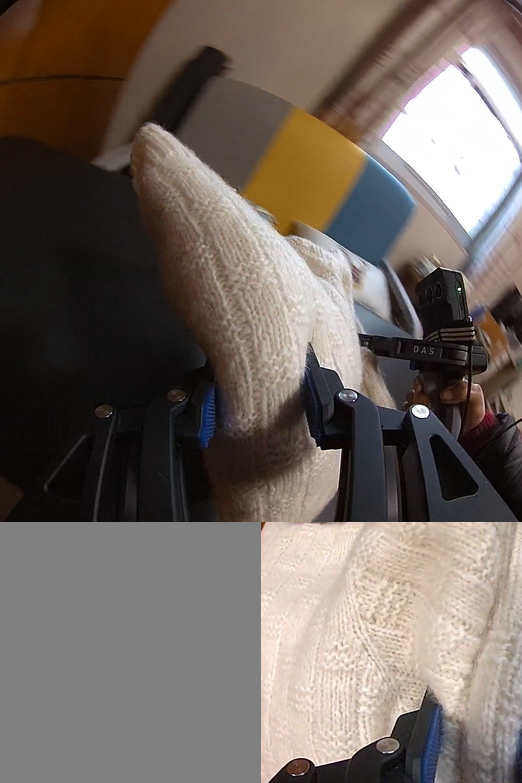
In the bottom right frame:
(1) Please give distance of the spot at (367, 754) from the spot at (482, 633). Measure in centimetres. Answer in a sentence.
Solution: In the real scene, the spot at (367, 754) and the spot at (482, 633) are separated by 5.8 cm, point to point.
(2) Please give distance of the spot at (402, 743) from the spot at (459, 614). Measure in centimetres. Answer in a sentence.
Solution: In the real scene, the spot at (402, 743) and the spot at (459, 614) are separated by 5.0 cm, point to point.
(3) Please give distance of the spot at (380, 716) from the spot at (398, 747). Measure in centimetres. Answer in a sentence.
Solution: In the real scene, the spot at (380, 716) and the spot at (398, 747) are separated by 4.8 cm, point to point.
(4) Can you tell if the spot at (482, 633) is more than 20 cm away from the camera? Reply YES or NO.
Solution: NO.
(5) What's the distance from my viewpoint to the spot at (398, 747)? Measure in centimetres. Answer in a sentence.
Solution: The distance between the lens and the spot at (398, 747) is 8.7 cm.
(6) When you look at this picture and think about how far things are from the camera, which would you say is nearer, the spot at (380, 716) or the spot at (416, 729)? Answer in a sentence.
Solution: Depth-wise, of the spot at (380, 716) and the spot at (416, 729), the nearer is the spot at (416, 729).
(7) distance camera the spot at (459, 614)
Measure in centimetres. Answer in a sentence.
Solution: The camera is separated from the spot at (459, 614) by 10.6 cm.
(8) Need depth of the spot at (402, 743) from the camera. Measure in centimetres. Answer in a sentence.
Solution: Along the camera's viewing axis, the spot at (402, 743) is 8.9 cm out.
